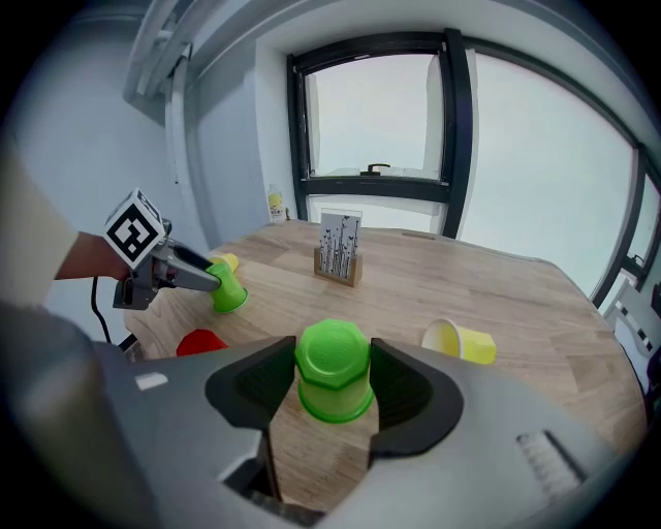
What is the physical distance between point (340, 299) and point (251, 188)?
32.77 inches

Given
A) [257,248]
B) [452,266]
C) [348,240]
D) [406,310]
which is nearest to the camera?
[406,310]

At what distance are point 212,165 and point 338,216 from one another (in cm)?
120.5

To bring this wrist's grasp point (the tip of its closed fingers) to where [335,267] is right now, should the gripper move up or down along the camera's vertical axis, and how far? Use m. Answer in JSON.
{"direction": "up", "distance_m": 0.041}

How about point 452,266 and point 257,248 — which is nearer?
point 452,266

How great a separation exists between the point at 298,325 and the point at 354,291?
0.12m

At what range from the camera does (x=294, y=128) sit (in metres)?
0.75

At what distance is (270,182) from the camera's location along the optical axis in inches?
29.68

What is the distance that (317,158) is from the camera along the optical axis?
897 millimetres

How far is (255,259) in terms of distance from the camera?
0.43 metres

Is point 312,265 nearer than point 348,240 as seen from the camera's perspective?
No

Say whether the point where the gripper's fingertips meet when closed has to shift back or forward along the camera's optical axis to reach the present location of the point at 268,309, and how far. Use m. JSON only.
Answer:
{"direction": "forward", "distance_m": 0.155}

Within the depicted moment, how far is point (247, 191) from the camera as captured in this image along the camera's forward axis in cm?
79.9

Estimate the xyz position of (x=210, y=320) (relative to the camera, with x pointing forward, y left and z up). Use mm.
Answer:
(233, 226, -109)

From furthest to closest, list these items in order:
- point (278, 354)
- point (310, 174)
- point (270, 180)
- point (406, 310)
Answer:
point (310, 174) > point (270, 180) > point (406, 310) > point (278, 354)

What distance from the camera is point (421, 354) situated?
0.06 metres

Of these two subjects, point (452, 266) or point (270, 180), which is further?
point (270, 180)

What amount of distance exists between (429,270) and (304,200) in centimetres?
89.6

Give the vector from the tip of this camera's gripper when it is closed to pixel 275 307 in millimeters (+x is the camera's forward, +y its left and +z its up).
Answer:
(159, 97, -30)

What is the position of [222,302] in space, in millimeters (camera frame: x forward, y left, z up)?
(246, 202, -75)

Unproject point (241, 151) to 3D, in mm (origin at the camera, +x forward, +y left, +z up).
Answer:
(685, 511, 613)

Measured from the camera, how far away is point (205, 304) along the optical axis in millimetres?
268

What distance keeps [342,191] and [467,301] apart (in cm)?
82.8

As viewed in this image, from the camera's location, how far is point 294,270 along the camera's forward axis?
1.214ft

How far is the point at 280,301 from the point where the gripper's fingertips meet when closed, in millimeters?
198

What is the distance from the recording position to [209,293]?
29.7 centimetres

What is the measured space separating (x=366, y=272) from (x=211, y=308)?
1.116ft
